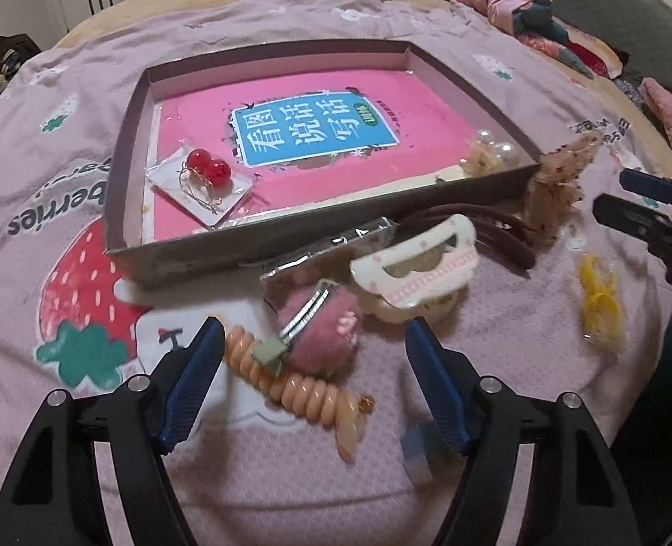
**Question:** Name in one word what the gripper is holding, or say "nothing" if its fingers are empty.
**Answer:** Nothing

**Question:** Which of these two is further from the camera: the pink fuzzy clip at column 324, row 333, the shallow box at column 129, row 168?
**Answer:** The shallow box

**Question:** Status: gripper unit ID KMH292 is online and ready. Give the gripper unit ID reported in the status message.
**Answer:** KMH292

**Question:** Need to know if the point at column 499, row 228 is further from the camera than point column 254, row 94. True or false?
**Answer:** False

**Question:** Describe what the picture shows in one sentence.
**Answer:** A gripper with two dark fingers is over a pink patterned cloth where hair accessories lie in and around a shallow box with a pink base.

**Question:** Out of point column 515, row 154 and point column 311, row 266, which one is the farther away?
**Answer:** Point column 515, row 154

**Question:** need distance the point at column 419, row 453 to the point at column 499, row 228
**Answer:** ~13.2 cm

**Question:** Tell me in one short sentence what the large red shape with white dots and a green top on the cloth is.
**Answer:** It is a strawberry printed on the cloth.

